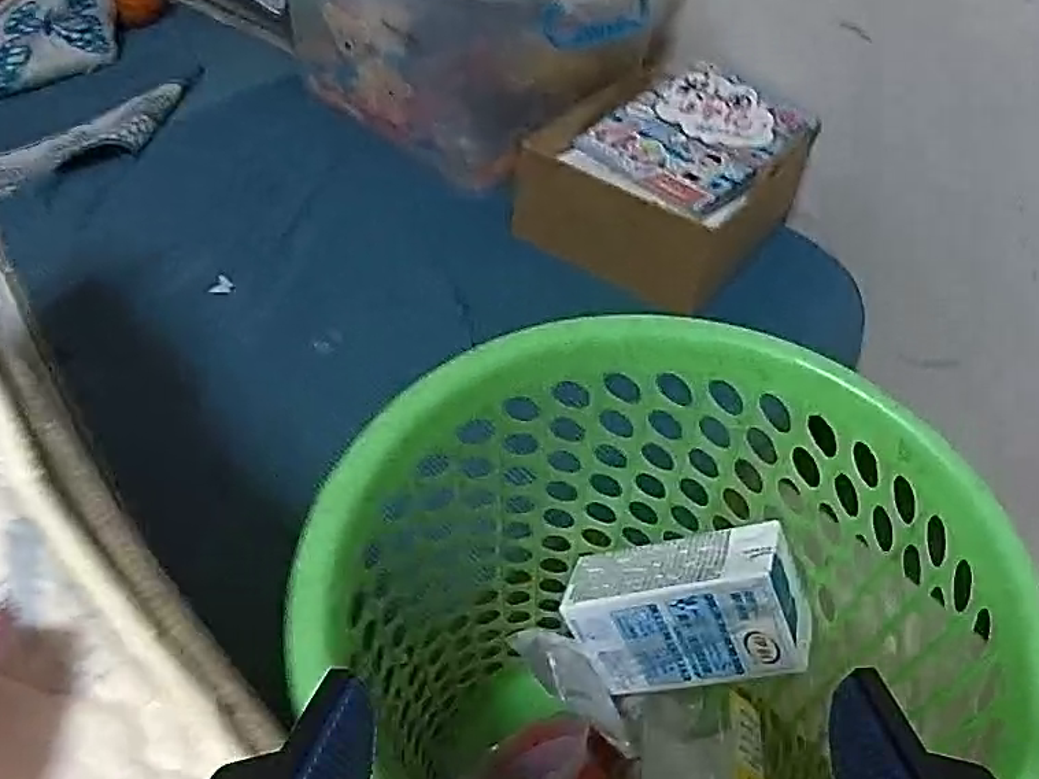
the white-and-blue carton @ (688, 610) real width: 75 mm.
